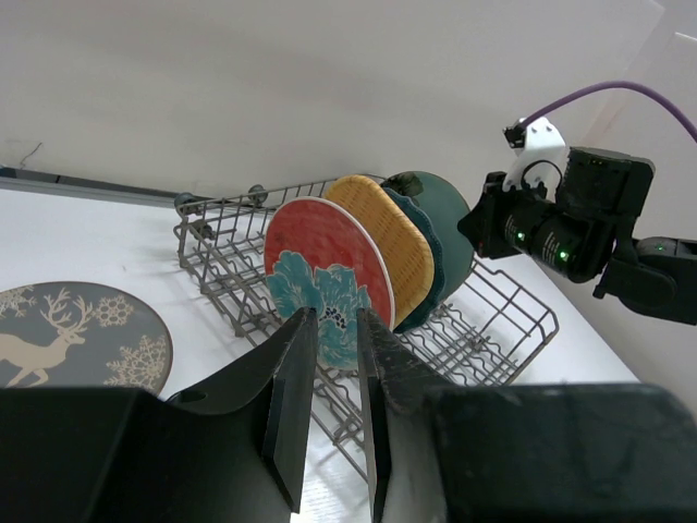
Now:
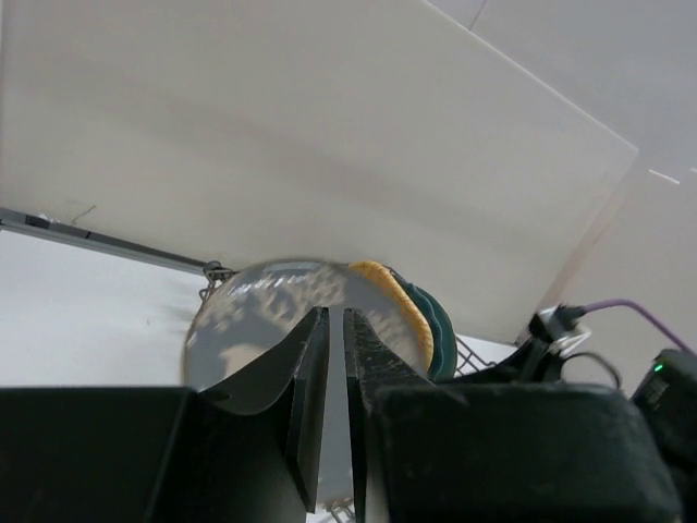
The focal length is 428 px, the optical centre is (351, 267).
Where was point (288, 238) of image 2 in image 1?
[267, 157]
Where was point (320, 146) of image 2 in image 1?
[289, 43]
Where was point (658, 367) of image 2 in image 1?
moved
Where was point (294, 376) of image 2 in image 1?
on the gripper
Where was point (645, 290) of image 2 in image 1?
[663, 177]
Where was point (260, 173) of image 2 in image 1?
[224, 84]
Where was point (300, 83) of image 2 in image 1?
out of view
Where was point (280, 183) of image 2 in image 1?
[249, 94]
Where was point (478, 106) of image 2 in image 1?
out of view
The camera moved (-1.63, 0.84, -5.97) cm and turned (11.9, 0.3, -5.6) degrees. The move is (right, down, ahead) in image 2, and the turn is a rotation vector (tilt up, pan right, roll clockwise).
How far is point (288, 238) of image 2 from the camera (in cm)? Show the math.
Same point in image 1: (267, 157)
Lens distortion: small
Corrected for the turn = (267, 157) rotated by (-11.9, -0.3, 5.6) degrees = (274, 241)
Parallax in x = 274 - 288 = -14 px
Pixels from centre = 274 - 351 = -77 px
Depth = (focal length · move right - pixels from centre · move ahead) / parallax = (428 · (-1.63) - (-77) · (-5.97)) / (-14) = (-697.64 - 459.69) / (-14) = -1157.33 / (-14) = 82.7 cm
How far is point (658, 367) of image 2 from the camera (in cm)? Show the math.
Same point in image 1: it moved, so can't triangulate
Depth ≈ 30.0 cm
